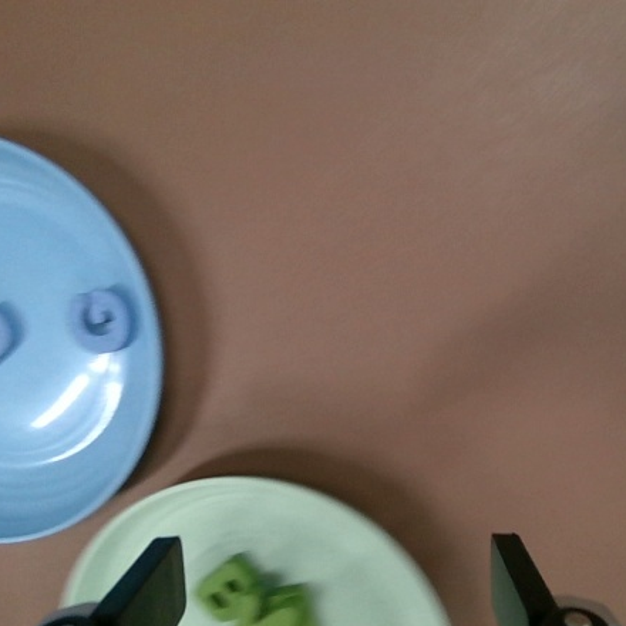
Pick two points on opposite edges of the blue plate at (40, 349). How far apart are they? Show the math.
Physical size ≈ 18.2 cm
Opposite edges: (39, 157), (39, 535)
Size in pixels = 535 - 157 = 378 px
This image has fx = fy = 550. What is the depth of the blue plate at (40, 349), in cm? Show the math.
Depth = focal length · physical size / size in pixels = 550 · 18.2 / 378 = 26.5 cm
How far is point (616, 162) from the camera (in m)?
0.238
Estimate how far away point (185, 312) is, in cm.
27.1
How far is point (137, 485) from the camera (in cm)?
28.8
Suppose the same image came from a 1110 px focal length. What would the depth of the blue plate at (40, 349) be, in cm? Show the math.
Depth = focal length · physical size / size in pixels = 1110 · 18.2 / 378 = 53.4 cm
